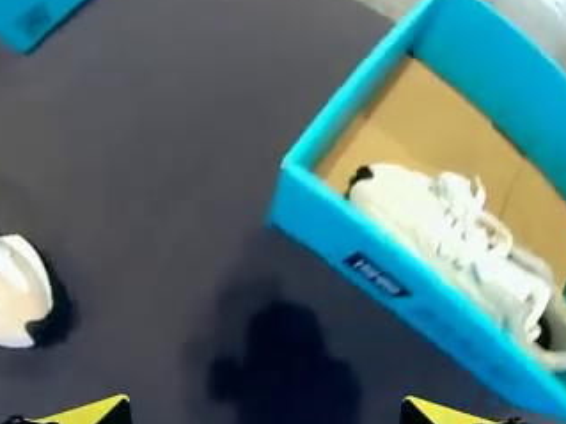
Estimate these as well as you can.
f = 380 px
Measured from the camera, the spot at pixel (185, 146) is 378 mm away.
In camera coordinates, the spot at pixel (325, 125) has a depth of 245 mm.
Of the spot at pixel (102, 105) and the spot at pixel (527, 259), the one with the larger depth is the spot at pixel (102, 105).
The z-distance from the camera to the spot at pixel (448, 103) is 422 mm.
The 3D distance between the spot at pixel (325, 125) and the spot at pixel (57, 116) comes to 323 mm.
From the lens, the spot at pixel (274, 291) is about 350 mm away.
